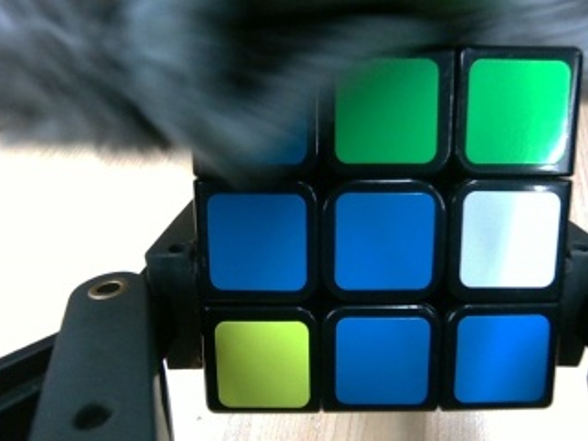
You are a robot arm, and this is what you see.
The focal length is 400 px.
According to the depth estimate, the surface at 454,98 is 2.5 inches from the camera.
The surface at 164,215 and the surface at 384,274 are 6.2 inches apart.
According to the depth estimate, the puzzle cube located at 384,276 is 2.8 inches from the camera.
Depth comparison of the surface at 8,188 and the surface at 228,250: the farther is the surface at 8,188.
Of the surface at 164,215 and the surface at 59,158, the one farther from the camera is the surface at 59,158.
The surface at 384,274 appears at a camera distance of 2.8 inches.
